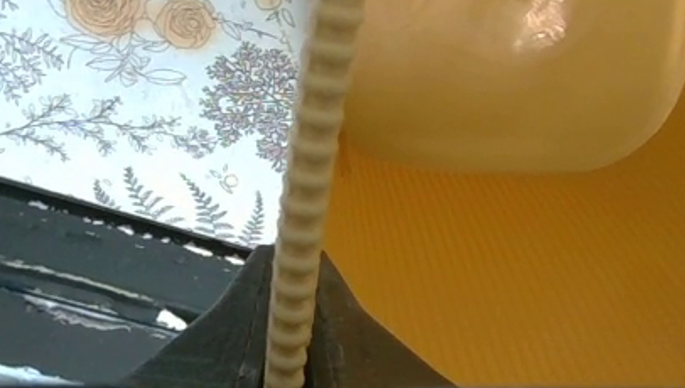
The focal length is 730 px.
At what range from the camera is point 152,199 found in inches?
15.74

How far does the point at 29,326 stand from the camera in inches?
16.93

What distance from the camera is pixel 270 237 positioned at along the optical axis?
0.416 metres

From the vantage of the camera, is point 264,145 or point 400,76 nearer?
point 400,76

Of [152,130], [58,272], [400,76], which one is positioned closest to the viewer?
[400,76]

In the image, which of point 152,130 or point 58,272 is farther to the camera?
point 58,272

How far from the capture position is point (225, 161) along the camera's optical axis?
392 mm

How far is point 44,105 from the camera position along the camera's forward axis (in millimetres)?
368

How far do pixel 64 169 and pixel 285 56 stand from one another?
0.135 metres

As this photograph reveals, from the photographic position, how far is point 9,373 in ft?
1.459

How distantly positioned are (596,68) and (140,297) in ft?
0.914

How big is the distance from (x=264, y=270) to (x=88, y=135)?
11.18 inches

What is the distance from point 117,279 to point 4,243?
67mm

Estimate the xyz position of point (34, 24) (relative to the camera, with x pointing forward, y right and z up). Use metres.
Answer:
(0.348, -0.152, 0.084)

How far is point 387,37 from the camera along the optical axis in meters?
0.334

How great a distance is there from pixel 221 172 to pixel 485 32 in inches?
6.17

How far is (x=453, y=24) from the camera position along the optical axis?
0.334 metres

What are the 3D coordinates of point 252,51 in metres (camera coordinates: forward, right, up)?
(0.365, -0.046, 0.072)

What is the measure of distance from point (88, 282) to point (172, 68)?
14.3cm

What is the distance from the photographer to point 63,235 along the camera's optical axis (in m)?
0.405

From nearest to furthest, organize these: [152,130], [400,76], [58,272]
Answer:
[400,76] → [152,130] → [58,272]

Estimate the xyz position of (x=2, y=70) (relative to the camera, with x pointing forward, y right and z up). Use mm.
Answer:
(357, -173, 63)
